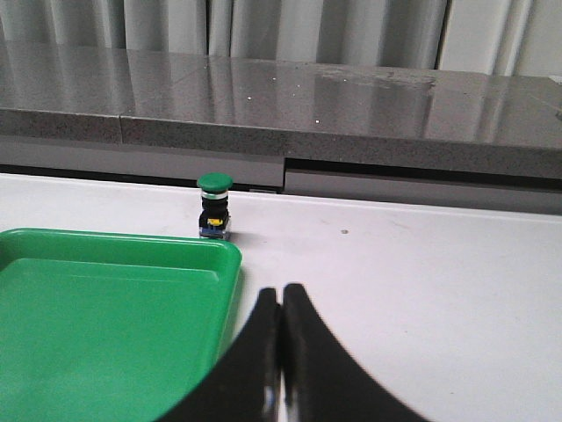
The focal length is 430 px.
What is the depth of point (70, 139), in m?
0.605
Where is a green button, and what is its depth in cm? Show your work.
Position in the image: (213, 182)
Edges: (198, 182), (233, 182)
Apparent size = 233 - 198 = 35 px
True size ≈ 3.7 cm
Distance = focal length * true size / apparent size = 430 * 3.7 / 35 = 45.5 cm
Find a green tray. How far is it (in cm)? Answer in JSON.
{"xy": [114, 320], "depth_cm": 37.4}
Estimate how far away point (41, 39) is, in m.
1.170
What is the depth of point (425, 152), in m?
0.560
